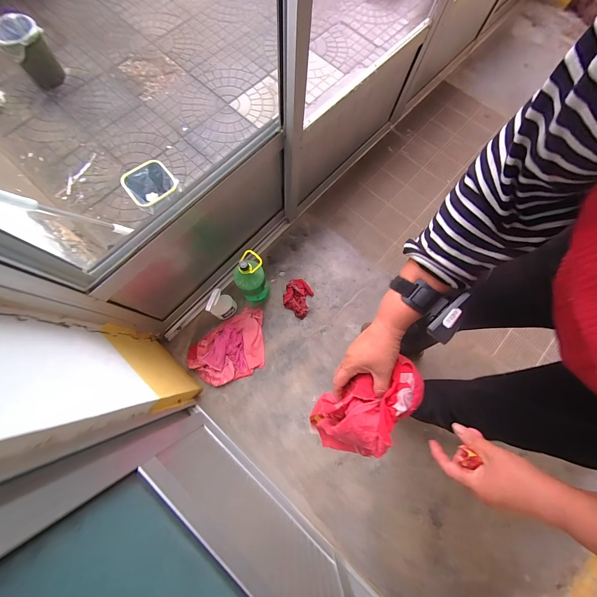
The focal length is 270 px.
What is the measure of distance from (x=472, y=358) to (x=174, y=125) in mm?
2506

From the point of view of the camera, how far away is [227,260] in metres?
1.212

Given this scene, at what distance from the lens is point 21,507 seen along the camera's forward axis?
320 mm

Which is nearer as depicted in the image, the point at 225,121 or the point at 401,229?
the point at 401,229

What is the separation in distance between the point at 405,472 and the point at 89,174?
8.434ft

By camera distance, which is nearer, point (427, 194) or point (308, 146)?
point (308, 146)

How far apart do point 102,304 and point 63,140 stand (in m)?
2.116

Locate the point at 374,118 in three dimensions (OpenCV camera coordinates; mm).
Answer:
(359, -848, 1256)

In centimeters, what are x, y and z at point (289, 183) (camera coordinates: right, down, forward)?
(-3.9, -47.9, 111.3)

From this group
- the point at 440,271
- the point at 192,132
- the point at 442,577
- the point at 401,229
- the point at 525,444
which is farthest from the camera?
the point at 192,132

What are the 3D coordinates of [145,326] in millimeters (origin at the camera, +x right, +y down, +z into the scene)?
(-563, 103, 984)

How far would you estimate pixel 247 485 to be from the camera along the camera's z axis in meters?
0.827

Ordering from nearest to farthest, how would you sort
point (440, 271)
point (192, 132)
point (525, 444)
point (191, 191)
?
1. point (440, 271)
2. point (525, 444)
3. point (191, 191)
4. point (192, 132)

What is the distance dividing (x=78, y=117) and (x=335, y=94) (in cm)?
202.6

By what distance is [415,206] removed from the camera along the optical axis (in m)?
1.365

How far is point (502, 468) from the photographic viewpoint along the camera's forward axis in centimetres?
30.6

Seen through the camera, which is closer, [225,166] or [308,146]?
[225,166]

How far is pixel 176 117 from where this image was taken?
6.838 feet

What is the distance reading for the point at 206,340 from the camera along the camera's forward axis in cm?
109.8

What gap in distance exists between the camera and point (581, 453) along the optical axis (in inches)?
17.77

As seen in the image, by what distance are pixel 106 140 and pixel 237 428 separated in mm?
2233

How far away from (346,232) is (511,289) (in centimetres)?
81.6

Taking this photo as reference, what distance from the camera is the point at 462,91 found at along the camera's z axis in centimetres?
165.7
